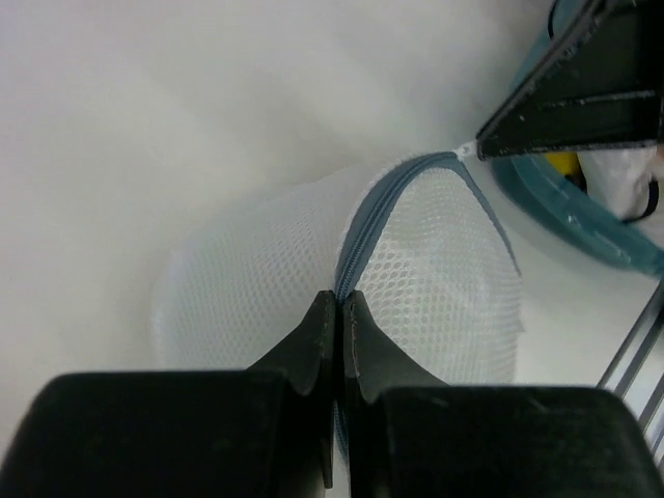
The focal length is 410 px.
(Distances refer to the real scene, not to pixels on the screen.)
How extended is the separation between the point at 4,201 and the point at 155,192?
0.110 m

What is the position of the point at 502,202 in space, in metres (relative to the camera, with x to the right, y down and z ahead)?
(0.160, -0.045, 0.391)

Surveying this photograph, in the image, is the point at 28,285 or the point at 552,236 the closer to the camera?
the point at 28,285

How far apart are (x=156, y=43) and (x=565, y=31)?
0.344m

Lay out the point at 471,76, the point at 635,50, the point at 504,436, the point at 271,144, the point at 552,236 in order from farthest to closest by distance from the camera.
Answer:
the point at 471,76 > the point at 552,236 > the point at 271,144 > the point at 635,50 > the point at 504,436

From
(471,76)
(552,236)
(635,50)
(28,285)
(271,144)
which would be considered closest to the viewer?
(635,50)

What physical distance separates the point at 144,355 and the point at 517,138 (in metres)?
0.285

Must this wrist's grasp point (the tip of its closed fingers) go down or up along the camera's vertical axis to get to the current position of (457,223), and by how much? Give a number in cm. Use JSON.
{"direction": "up", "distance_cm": 3.2}

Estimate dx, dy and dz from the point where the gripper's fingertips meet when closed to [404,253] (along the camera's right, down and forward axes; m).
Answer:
(0.028, -0.017, 0.024)

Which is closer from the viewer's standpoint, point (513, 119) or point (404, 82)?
point (513, 119)

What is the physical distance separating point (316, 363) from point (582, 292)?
1.243ft

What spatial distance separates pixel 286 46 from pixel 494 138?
27.0cm

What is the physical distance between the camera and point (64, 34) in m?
0.359

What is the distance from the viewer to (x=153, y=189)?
0.334 m

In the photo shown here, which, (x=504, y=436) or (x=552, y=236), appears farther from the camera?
(x=552, y=236)

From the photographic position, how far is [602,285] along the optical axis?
1.261 ft

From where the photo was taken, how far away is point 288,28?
1.331ft

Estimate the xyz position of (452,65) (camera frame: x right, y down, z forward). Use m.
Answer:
(0.123, -0.196, 0.430)

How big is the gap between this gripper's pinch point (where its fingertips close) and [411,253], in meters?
0.045

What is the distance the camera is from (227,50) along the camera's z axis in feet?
1.265

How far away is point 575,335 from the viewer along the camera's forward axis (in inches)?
14.36

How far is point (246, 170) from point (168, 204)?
0.071m

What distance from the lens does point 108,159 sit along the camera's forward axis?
1.096 feet

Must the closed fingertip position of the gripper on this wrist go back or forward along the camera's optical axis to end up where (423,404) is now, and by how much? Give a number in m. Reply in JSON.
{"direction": "back", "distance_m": 0.117}

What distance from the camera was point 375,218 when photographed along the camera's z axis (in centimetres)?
16.4

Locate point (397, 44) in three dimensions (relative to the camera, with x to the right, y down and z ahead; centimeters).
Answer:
(6.4, -21.7, 42.5)

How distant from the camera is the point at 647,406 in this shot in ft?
1.173
